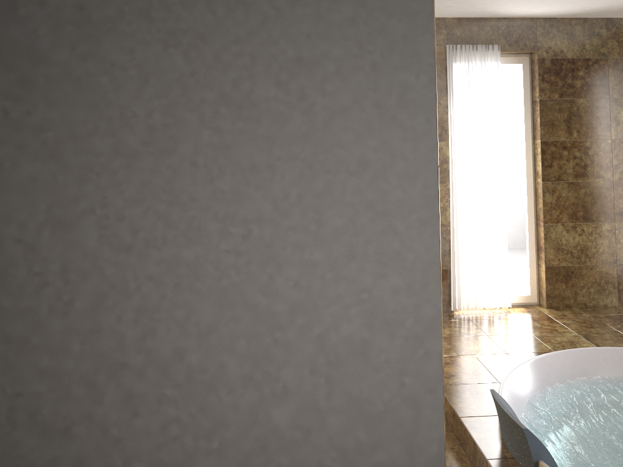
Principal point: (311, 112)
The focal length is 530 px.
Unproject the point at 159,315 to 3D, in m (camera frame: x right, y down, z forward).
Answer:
(-0.16, 0.22, 0.57)

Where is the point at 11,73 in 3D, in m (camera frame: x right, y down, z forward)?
(-0.33, -0.04, 0.57)

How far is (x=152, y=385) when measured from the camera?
1.84ft

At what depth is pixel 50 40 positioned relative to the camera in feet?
1.88

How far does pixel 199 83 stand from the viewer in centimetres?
58

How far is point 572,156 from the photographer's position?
14.9ft

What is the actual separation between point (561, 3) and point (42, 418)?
4362mm

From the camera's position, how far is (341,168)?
23.1 inches

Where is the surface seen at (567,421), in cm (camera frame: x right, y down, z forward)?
(124, 149, 254)

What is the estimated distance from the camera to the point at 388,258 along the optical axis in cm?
58

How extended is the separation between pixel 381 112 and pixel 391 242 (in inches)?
5.7

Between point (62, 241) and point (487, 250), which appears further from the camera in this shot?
point (487, 250)

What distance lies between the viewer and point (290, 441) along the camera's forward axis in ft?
1.86

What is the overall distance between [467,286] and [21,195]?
434cm

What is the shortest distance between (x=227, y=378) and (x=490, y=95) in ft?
14.0

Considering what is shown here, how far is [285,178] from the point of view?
1.91 ft

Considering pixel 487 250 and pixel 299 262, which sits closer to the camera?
pixel 299 262

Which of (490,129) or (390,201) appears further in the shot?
(490,129)

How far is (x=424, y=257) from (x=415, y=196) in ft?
0.22

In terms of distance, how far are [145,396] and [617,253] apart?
4.94 m

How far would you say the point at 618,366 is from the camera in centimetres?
304
